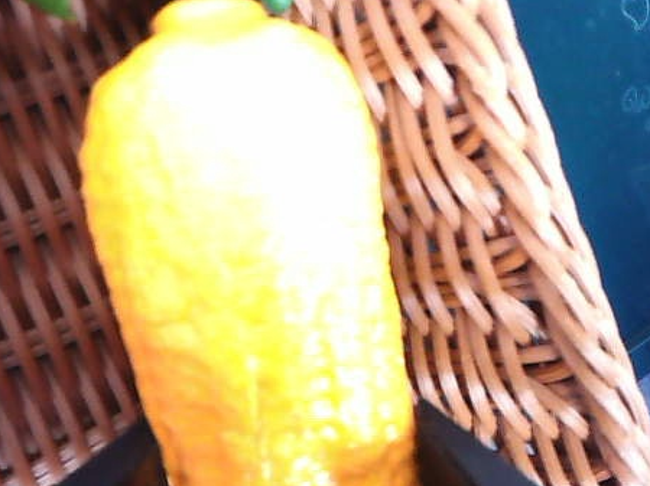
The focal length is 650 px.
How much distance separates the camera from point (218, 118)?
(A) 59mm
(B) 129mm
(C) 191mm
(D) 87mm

D

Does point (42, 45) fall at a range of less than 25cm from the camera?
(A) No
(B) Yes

B

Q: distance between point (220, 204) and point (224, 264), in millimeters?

8mm.

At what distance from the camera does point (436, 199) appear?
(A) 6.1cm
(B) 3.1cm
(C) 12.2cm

C

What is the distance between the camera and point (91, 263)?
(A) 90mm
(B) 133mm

B

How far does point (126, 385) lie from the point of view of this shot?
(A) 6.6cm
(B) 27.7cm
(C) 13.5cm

C

